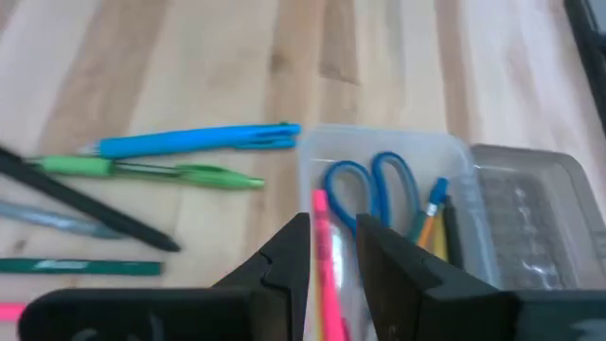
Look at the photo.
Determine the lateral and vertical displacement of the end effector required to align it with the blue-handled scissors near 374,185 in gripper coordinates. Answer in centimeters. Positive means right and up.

(4.2, -3.4)

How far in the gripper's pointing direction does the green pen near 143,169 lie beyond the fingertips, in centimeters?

9.1

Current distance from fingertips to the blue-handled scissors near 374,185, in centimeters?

13.0

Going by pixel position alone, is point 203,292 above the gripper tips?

no

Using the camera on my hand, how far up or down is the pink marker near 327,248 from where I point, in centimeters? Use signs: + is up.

-6.4

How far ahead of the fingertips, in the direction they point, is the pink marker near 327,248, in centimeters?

8.0

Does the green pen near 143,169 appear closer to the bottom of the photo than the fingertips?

no

